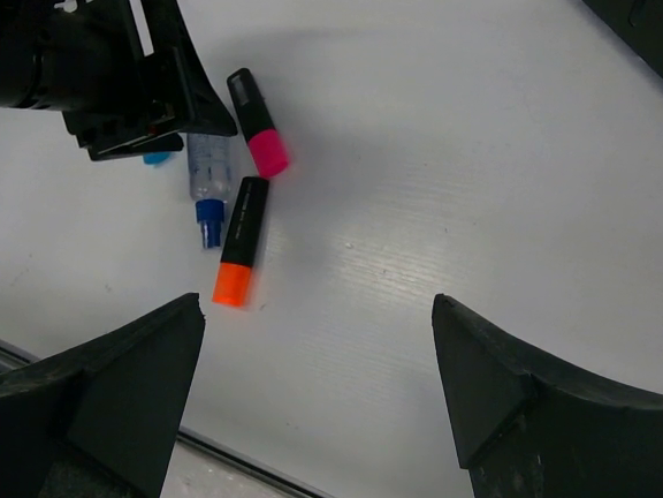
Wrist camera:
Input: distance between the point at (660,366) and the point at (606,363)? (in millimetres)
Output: Somewhere around 27mm.
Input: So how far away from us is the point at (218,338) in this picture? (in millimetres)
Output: It's about 360mm away.
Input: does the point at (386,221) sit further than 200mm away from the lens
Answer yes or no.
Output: yes
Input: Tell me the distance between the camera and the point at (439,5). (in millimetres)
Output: About 345mm.
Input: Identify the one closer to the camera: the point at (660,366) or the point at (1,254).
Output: The point at (660,366) is in front.
